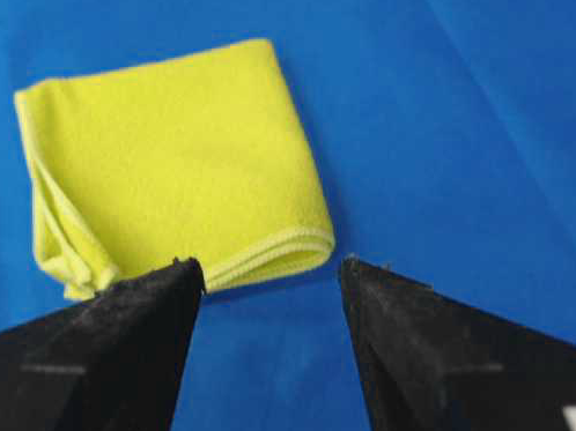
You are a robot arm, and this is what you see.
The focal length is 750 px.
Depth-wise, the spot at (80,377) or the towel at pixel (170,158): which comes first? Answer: spot at (80,377)
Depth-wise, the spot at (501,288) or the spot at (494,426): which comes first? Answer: spot at (494,426)
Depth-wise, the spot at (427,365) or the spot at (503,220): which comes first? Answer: spot at (427,365)
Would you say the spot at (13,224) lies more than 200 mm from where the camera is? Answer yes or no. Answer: yes
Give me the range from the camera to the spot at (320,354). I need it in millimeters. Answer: 326
